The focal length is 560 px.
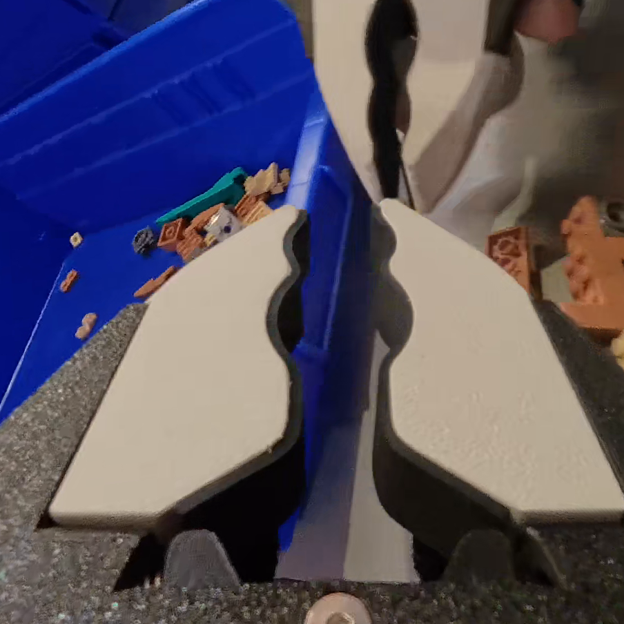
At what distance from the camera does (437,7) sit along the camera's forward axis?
5.90 inches

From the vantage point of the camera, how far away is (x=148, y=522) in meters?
0.07

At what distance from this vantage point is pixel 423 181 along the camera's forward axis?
172 millimetres

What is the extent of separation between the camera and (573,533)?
6.3 cm

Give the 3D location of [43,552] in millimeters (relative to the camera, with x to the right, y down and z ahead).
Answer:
(-28, 25, 65)

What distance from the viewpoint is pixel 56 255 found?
1.409 feet

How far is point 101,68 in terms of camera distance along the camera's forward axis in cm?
28.0

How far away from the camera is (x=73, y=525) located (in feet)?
0.22

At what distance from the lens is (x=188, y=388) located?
82mm

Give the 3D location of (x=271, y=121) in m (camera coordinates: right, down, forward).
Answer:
(-0.020, -0.103, 0.285)

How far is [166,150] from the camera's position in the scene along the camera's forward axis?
1.067 feet
